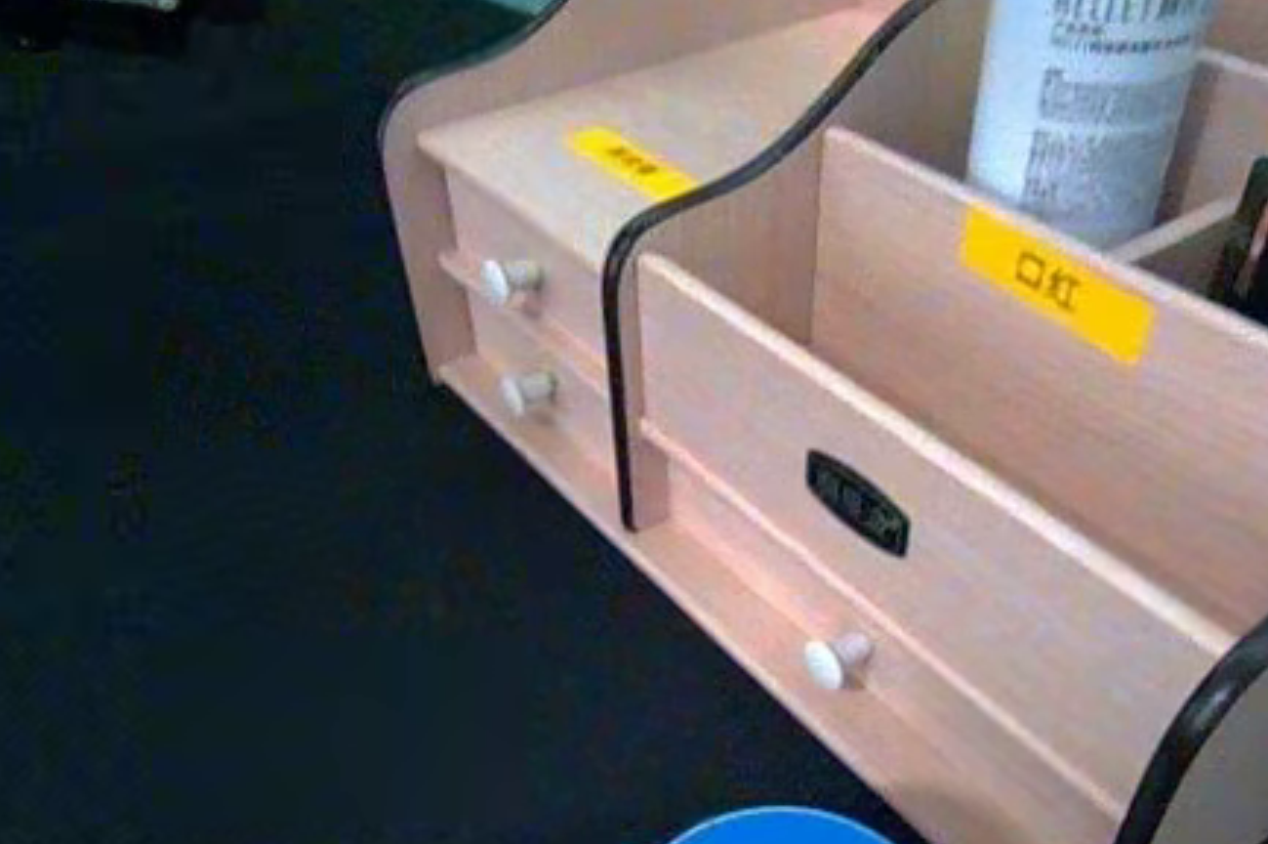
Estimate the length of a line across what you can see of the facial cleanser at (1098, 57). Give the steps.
Actual size ≈ 4.3 cm
Opposite edges: (984, 41), (1193, 71)
Size in the image = √((1193 − 984)² + (71 − 41)²) = 211 px
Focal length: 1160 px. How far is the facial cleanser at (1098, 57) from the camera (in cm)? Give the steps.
Distance = focal length × actual size ÷ size in the image = 1160 × 4.3 ÷ 211 = 23.6 cm
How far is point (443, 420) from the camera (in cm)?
37.1
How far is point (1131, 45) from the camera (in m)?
0.23
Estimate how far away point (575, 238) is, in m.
0.29
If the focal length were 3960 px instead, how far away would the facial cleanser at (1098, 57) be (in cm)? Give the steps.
Distance = focal length × actual size ÷ size in the image = 3960 × 4.3 ÷ 211 = 80.7 cm
